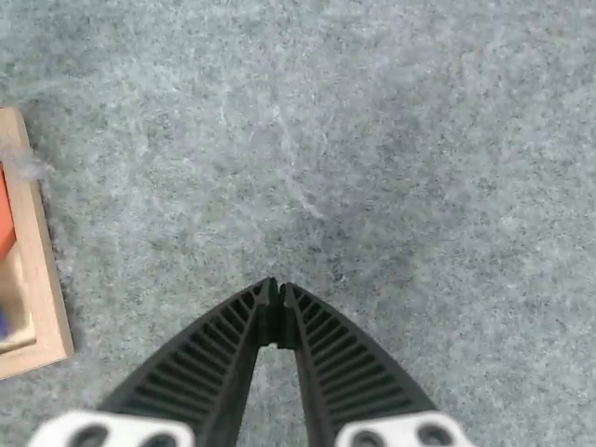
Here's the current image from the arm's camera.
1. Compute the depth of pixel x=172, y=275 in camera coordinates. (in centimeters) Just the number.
19.9
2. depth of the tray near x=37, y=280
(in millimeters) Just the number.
191
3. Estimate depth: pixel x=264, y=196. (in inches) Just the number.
8.2
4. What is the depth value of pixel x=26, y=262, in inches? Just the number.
7.6
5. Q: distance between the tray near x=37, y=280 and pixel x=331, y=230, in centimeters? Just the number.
13.6
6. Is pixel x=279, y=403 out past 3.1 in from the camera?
Yes.
